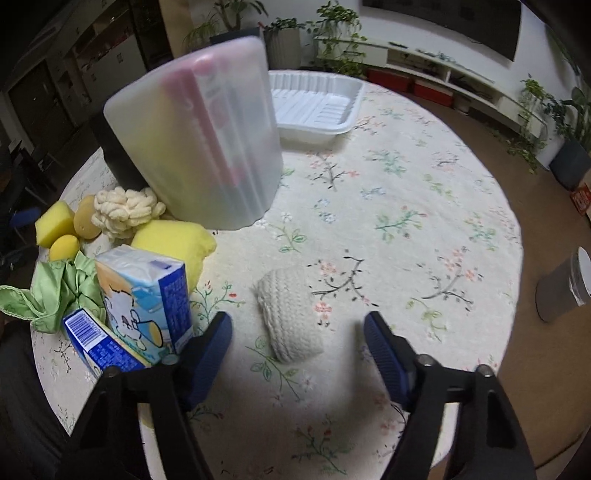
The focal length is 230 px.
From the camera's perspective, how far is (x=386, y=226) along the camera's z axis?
16.0cm

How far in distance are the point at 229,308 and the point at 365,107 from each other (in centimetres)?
30.8

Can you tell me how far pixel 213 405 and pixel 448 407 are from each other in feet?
0.478

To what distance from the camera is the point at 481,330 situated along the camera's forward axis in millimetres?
115

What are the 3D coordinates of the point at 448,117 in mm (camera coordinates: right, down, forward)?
(1113, -1015, 1136)

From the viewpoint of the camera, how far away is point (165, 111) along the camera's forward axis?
8.4 centimetres

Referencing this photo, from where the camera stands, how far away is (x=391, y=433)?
0.092 meters

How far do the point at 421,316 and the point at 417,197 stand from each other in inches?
4.11

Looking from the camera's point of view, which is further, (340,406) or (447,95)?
(447,95)

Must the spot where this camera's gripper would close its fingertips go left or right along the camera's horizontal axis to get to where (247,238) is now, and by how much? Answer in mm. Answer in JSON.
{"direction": "left", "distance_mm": 36}

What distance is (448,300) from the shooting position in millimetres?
129

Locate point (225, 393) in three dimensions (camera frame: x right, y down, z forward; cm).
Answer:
(-4.2, 8.0, 11.1)

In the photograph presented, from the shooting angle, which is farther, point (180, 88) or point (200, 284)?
point (200, 284)

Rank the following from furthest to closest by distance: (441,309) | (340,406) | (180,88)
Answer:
1. (441,309)
2. (340,406)
3. (180,88)

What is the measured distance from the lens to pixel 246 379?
0.378 feet

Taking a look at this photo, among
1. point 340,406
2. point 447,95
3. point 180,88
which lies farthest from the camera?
point 447,95

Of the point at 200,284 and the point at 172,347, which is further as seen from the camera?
the point at 200,284

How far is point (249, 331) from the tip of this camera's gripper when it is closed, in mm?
31

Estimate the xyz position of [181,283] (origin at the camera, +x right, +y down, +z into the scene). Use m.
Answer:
(-0.050, 0.012, 0.091)

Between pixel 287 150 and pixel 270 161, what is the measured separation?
0.068 meters

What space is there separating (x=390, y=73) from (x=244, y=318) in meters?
1.968

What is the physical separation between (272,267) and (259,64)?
0.442ft

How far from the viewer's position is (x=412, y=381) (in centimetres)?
6.4

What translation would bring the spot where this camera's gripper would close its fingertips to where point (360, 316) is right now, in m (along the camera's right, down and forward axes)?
(0.038, 0.000, 0.001)

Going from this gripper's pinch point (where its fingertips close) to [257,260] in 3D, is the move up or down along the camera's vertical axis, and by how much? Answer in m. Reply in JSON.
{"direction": "up", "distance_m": 0.034}

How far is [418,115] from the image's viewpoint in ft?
0.838

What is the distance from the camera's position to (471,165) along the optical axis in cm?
19.7
